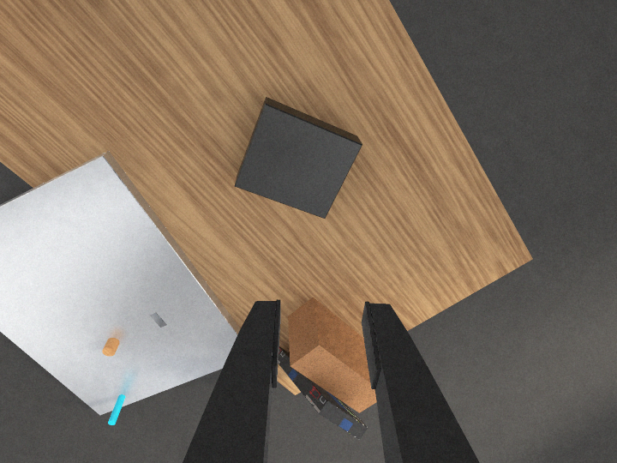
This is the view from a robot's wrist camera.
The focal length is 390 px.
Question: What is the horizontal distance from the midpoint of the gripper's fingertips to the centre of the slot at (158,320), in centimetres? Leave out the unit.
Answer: 18.1

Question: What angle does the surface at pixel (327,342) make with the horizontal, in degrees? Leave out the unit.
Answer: 90

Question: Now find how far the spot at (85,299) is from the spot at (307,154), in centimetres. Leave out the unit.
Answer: 21.3

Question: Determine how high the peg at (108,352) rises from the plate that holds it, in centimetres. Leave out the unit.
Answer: 1.1

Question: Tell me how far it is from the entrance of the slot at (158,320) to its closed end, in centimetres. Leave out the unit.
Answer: 0.8

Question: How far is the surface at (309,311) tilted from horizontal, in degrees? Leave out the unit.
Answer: 90

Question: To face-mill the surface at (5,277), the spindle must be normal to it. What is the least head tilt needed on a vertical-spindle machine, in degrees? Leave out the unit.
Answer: 0

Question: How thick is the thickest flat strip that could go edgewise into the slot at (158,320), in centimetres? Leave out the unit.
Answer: 0.7

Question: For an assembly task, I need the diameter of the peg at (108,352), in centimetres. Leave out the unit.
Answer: 1.0

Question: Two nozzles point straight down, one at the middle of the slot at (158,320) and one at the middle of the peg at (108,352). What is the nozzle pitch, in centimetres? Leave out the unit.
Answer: 4.7

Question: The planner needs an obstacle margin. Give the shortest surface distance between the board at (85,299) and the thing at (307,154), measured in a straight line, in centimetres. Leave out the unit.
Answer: 6.9

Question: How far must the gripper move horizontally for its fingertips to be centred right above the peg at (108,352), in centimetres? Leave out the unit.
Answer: 22.5

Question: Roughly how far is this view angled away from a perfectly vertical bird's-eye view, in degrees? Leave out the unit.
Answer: 30

